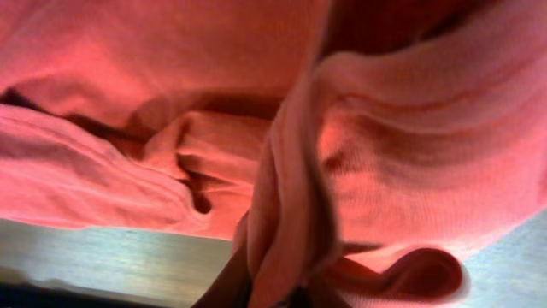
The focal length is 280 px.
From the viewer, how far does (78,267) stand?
264 millimetres

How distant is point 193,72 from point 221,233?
0.113 meters

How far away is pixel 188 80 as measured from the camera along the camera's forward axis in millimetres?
141

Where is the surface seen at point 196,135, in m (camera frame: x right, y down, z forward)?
(-0.040, -0.009, 0.149)

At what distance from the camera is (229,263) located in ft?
0.241

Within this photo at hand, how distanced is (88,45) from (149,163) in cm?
6.4

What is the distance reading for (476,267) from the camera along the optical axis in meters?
0.216

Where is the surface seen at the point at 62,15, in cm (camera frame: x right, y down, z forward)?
(-9.1, -6.0, 12.0)

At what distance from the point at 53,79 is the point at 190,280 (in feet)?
0.660

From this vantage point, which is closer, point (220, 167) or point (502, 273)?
point (220, 167)

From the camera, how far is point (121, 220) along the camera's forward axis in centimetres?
18.2

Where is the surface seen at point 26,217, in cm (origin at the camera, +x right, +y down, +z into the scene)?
(-16.0, 4.2, 18.0)

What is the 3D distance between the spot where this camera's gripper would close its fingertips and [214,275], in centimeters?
18.1

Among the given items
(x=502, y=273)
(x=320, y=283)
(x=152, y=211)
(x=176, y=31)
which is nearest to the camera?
(x=320, y=283)

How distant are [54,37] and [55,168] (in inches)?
2.83

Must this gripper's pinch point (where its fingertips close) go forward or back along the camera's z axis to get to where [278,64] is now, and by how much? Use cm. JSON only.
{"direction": "forward", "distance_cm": 3.9}

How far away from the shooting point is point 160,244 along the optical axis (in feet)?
0.762

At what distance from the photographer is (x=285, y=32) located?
12.6 cm

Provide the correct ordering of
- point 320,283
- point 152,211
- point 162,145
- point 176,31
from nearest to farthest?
point 320,283 < point 176,31 < point 162,145 < point 152,211

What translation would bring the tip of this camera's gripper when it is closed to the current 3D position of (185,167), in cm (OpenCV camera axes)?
(-4.9, -2.7, 6.4)

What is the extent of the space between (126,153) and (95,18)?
0.223 feet

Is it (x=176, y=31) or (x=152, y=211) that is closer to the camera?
(x=176, y=31)

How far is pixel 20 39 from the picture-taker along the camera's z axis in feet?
0.408

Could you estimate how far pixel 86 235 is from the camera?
0.769 ft

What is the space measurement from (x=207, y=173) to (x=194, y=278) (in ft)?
0.487

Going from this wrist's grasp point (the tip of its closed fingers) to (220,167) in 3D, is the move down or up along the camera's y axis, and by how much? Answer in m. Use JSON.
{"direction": "up", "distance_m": 0.027}
